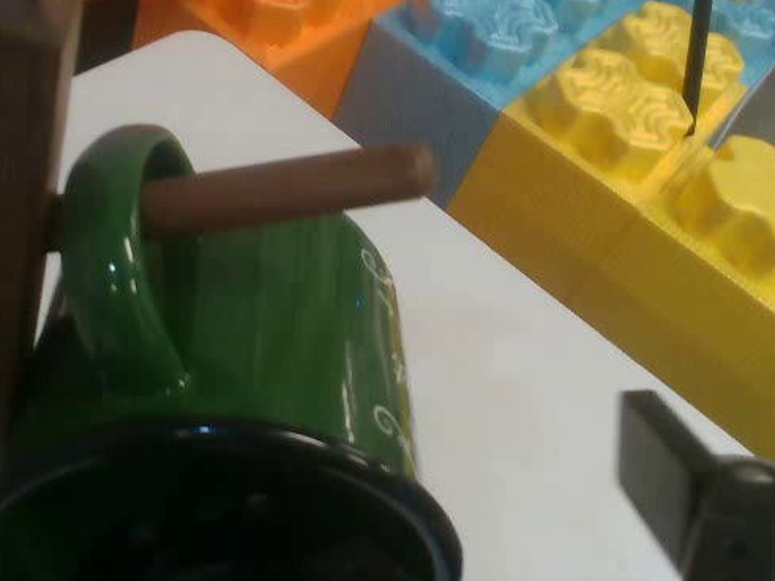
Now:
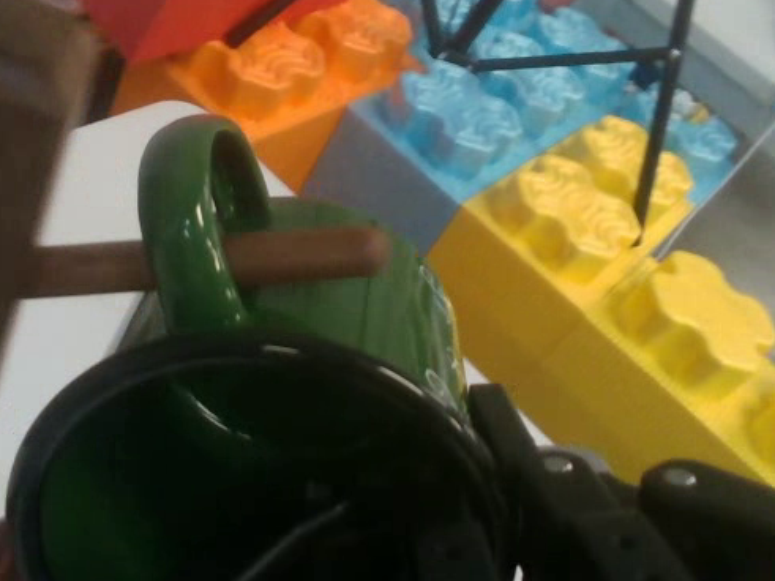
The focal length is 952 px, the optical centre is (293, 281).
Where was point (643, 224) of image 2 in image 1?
[695, 112]
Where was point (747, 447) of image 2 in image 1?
out of view
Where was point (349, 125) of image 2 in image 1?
[376, 40]
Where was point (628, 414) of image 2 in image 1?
[694, 311]
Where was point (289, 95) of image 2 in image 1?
[310, 15]
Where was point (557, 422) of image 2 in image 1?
[623, 324]
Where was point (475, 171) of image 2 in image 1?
[512, 74]
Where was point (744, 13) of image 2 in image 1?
out of view
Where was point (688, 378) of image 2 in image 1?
[755, 267]
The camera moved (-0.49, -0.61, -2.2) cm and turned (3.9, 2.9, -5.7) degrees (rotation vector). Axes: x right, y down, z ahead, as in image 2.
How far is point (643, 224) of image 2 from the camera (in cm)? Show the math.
Match in image 1: (695, 112)
Lens distortion: small
With the camera's turn undone = (695, 112) rotated by (-3.9, -2.9, 5.7) degrees = (648, 218)
Disparity in y = 218 - 224 = -6 px, too small to triangulate
Depth ~ 103.5 cm
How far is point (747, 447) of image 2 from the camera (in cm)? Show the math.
Match in image 1: out of view, so can't triangulate
Depth ~ 89.7 cm
